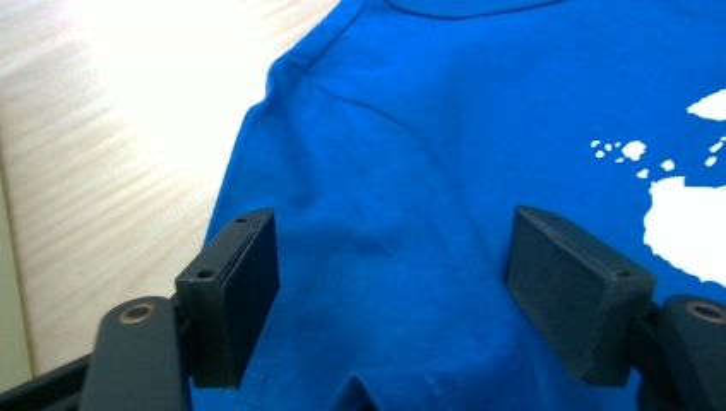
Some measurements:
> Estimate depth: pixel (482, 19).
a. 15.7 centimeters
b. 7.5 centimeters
a
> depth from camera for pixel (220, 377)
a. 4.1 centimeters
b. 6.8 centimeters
b
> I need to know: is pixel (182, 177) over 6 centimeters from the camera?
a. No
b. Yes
b
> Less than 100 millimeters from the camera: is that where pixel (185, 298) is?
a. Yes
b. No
a
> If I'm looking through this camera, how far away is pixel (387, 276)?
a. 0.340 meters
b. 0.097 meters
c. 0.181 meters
b
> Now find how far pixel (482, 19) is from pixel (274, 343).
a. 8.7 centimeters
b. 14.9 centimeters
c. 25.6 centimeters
b
